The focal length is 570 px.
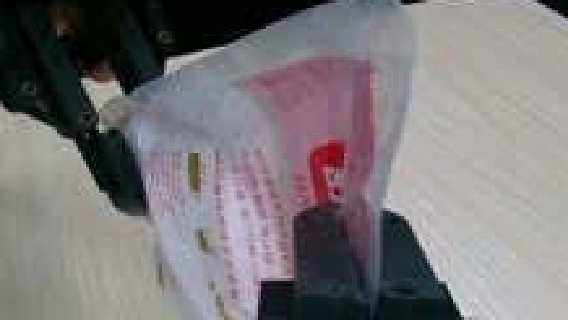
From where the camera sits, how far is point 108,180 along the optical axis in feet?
0.751

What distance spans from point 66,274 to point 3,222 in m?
0.074

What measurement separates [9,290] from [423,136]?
32.0 centimetres

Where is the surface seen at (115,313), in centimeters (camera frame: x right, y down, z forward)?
(-10.0, 9.2, 33.3)

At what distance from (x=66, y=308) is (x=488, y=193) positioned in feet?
0.967

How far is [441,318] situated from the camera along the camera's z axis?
0.077 meters

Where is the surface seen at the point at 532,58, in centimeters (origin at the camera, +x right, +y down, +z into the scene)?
(23.9, -9.7, 54.9)

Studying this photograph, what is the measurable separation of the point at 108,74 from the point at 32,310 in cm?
16.4

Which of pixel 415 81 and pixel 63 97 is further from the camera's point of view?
pixel 415 81

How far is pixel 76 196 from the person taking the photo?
414 mm

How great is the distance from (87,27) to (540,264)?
297mm

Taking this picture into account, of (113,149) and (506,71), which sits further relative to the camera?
(506,71)

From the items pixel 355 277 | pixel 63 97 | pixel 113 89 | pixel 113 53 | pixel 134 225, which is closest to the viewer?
pixel 355 277

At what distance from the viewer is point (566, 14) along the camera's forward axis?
4.932 ft

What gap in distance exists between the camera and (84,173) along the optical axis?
1.423 feet

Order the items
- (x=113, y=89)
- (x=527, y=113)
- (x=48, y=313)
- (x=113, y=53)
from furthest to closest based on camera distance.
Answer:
(x=113, y=89) → (x=527, y=113) → (x=48, y=313) → (x=113, y=53)

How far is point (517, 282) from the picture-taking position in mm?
344

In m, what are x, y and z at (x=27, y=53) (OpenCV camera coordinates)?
(-0.093, -0.038, 0.211)

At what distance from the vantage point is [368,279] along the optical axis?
0.085m

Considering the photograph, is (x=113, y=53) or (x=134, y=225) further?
(x=134, y=225)

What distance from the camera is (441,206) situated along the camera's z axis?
0.397 m

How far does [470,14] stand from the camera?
624 millimetres
